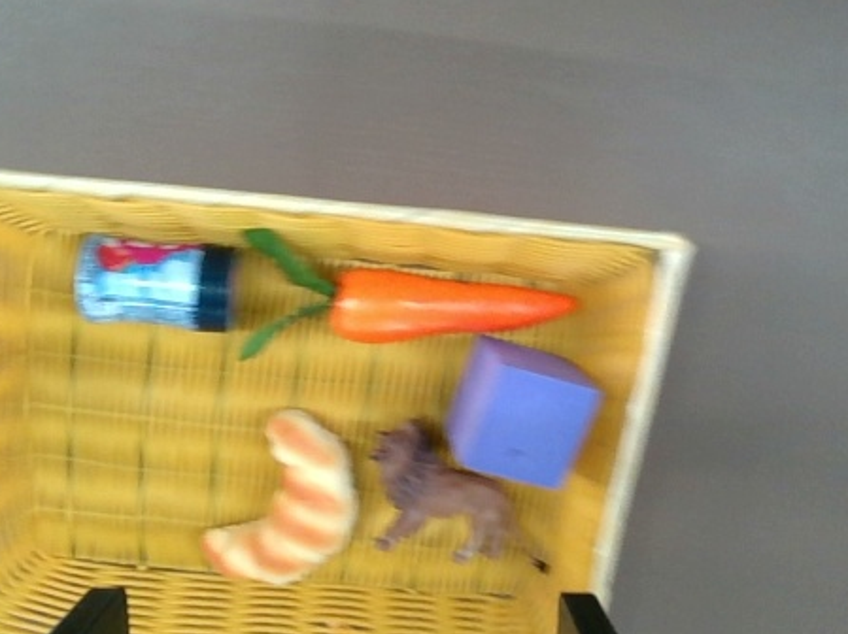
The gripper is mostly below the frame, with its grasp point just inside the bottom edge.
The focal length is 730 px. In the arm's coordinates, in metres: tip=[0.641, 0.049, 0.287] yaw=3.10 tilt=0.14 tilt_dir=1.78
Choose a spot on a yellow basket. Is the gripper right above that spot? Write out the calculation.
Yellow basket: at (85, 448)
Going straight down, the gripper lands at: (359, 336)
Error right in the image ≈ -0.172 m
Error up in the image ≈ -0.077 m
Image right, in the arm's axes = (cos(yaw), sin(yaw)) = (cos(3.10), sin(3.10)) = (-0.999, 0.042)
Image up, in the arm's axes = (-sin(yaw), cos(yaw)) = (-0.042, -0.999)
Move = error right × image right + error up × image up = -0.172 × (-0.999, 0.042) + (-0.077) × (-0.042, -0.999) = (0.175, 0.070) m
Goal = tip + move = (0.641, 0.049) + (0.175, 0.070) = (0.816, 0.119) m
Distance to move = √(0.175² + 0.070²) = 0.188 m
Lined up (within 0.02 m)? 0.188 ≥ 0.02, so no
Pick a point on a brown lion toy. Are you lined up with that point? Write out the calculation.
Brown lion toy: at (425, 489)
Going straight down, the gripper lands at: (359, 336)
Error right in the image ≈ 0.038 m
Error up in the image ≈ -0.096 m
Image right, in the arm's axes = (cos(yaw), sin(yaw)) = (cos(3.10), sin(3.10)) = (-0.999, 0.042)
Image up, in the arm's axes = (-sin(yaw), cos(yaw)) = (-0.042, -0.999)
Move = error right × image right + error up × image up = 0.038 × (-0.999, 0.042) + (-0.096) × (-0.042, -0.999) = (-0.034, 0.098) m
Goal = tip + move = (0.641, 0.049) + (-0.034, 0.098) = (0.607, 0.147) m
Distance to move = √((-0.034)² + 0.098²) = 0.104 m
Lined up (within 0.02 m)? 0.104 ≥ 0.02, so no
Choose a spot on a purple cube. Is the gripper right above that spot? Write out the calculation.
Purple cube: at (522, 414)
Going straight down, the gripper lands at: (359, 336)
Error right in the image ≈ 0.088 m
Error up in the image ≈ -0.038 m
Image right, in the arm's axes = (cos(yaw), sin(yaw)) = (cos(3.10), sin(3.10)) = (-0.999, 0.042)
Image up, in the arm's axes = (-sin(yaw), cos(yaw)) = (-0.042, -0.999)
Move = error right × image right + error up × image up = 0.088 × (-0.999, 0.042) + (-0.038) × (-0.042, -0.999) = (-0.086, 0.042) m
Goal = tip + move = (0.641, 0.049) + (-0.086, 0.042) = (0.555, 0.091) m
Distance to move = √((-0.086)² + 0.042²) = 0.096 m
Lined up (within 0.02 m)? 0.096 ≥ 0.02, so no
